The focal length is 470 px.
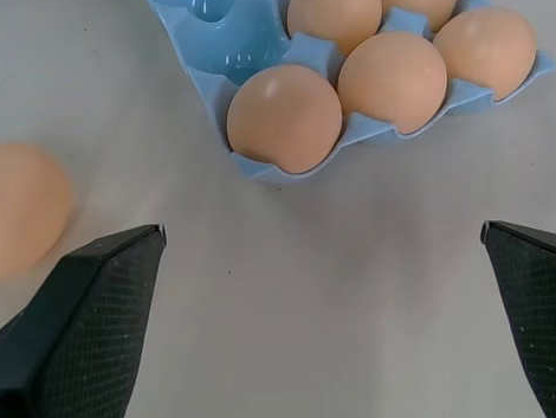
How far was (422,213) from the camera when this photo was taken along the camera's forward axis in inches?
7.10

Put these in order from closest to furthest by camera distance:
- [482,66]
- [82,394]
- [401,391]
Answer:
[82,394] → [401,391] → [482,66]

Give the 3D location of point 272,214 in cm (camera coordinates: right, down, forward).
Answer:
(-0.2, 0.2, 18.3)

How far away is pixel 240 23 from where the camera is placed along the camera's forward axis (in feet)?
0.709

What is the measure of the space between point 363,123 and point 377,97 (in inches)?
0.49

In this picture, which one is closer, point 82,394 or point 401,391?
point 82,394

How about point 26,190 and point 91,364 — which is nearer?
point 91,364

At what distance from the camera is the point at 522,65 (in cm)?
19.0

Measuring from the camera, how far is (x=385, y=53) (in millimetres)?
179

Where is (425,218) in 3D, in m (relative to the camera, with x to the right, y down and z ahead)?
(0.058, 0.004, 0.179)

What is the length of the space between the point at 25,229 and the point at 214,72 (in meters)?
0.108

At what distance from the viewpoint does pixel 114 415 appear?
2.98 inches

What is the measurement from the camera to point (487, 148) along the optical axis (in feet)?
0.651

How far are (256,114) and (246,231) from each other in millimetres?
45

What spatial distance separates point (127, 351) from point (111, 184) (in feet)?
0.407

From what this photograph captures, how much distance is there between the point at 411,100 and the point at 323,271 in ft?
0.241

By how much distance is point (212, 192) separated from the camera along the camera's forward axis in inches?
7.53

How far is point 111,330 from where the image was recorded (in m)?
0.075

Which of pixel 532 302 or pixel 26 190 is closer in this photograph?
pixel 532 302

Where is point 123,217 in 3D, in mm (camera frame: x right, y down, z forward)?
(-59, 3, 184)

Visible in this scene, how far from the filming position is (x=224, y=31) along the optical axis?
0.711 feet

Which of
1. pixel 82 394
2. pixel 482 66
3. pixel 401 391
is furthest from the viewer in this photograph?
pixel 482 66
